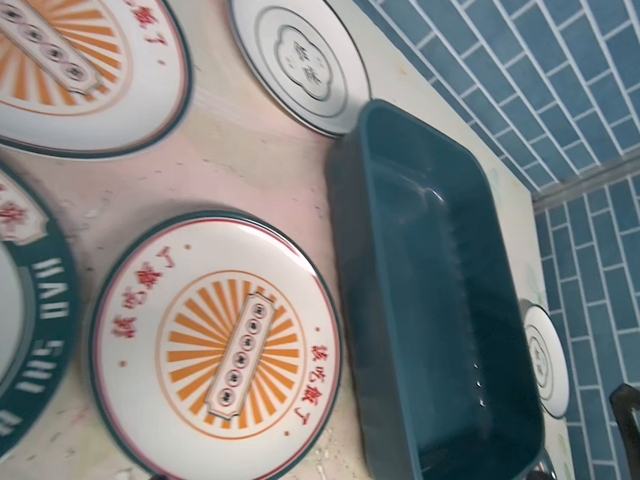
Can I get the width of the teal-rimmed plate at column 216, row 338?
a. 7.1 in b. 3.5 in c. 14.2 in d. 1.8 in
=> a.
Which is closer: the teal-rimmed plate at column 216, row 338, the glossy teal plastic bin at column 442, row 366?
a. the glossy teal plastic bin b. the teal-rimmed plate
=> b.
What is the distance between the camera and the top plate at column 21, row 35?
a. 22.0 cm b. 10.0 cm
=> a.
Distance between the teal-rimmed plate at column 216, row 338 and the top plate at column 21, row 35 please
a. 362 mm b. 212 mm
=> b.
